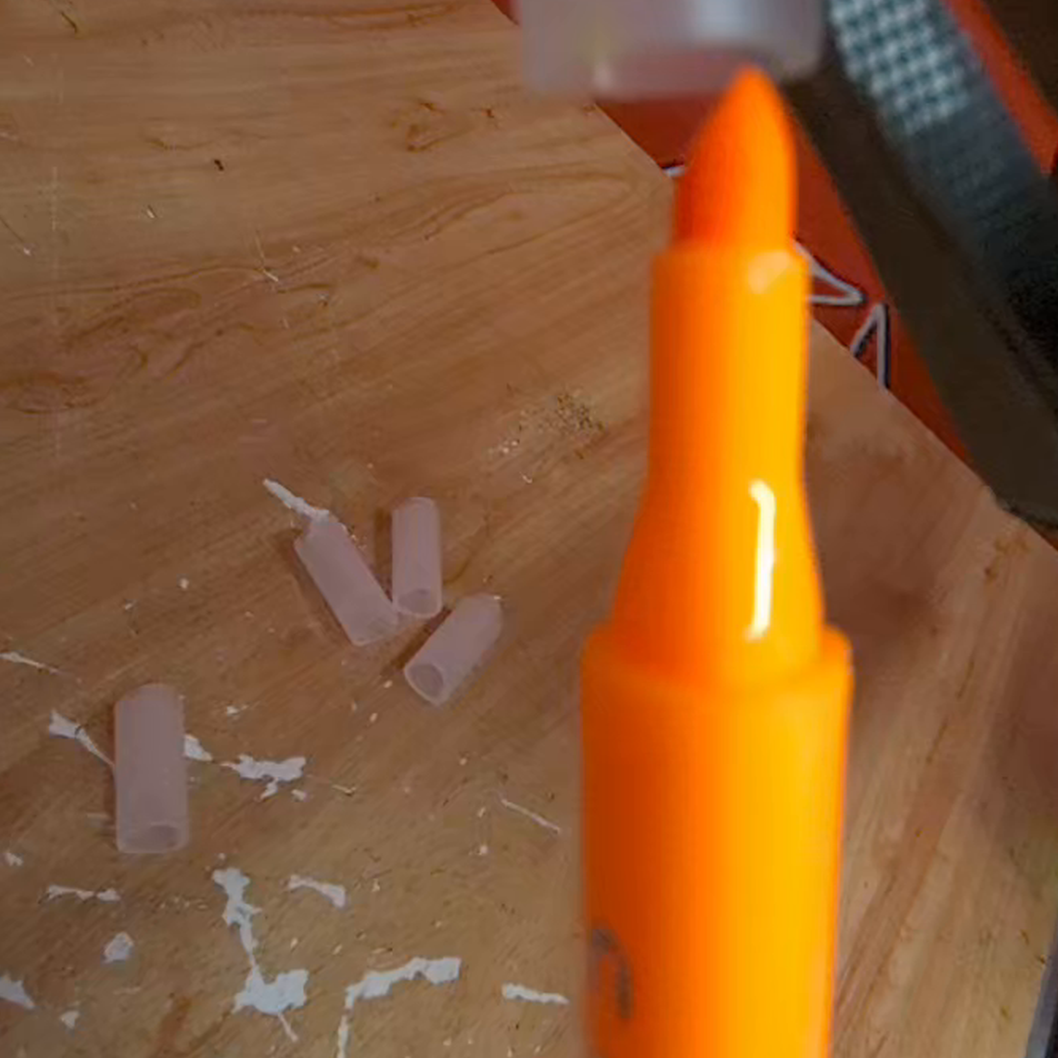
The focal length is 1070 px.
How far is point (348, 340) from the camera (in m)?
0.396
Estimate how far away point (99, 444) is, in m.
0.309
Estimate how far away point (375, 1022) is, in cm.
25.6
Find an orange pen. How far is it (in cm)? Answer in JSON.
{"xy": [715, 769], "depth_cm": 5.8}
